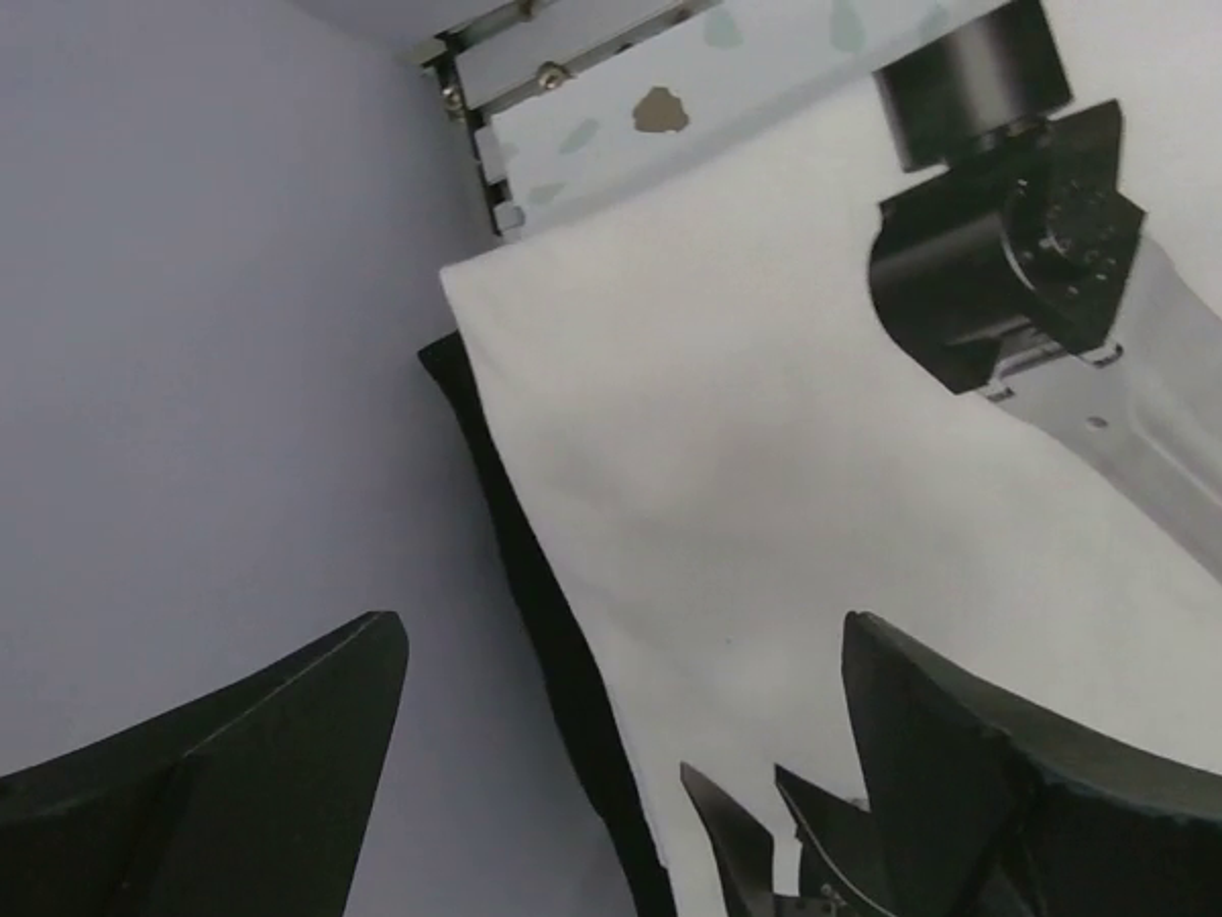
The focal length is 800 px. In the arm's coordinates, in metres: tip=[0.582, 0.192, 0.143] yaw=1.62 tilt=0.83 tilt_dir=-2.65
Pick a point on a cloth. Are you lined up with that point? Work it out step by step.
Cloth: at (740, 469)
Going straight down, the gripper lands at: (750, 555)
Gap right in the image: about -0.003 m
Gap up in the image: about 0.023 m
Image right, in the arm's axes = (cos(yaw), sin(yaw)) = (cos(1.62), sin(1.62)) = (-0.049, 0.999)
Image up, in the arm's axes = (-sin(yaw), cos(yaw)) = (-0.999, -0.049)
Move = gap right * image right + gap up * image up = -0.003 * (-0.049, 0.999) + 0.023 * (-0.999, -0.049) = (-0.023, -0.004) m
Target = tip + move = (0.582, 0.192) + (-0.023, -0.004) = (0.559, 0.188) m
Distance to move = sqrt((-0.023)^2 + (-0.004)^2) = 0.023 m
Lined up (within 0.02 m)? 0.023 >= 0.02, so no
